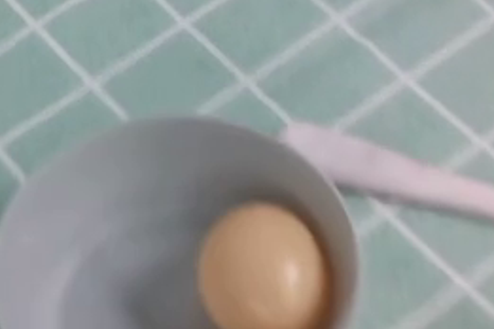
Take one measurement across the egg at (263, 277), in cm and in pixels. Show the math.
Physical size ≈ 4.5 cm
Edge pixels: (197, 277), (326, 277)
Size in pixels = 326 - 197 = 129 px
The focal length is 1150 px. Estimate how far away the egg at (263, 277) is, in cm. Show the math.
Distance from the camera = focal length × physical size / size in pixels = 1150 × 4.5 / 129 = 40.1 cm
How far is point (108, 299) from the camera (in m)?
0.429
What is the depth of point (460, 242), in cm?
42.9
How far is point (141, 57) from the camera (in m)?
0.495
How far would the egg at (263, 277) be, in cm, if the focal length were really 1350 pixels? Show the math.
Distance from the camera = focal length × physical size / size in pixels = 1350 × 4.5 / 129 = 47.1 cm
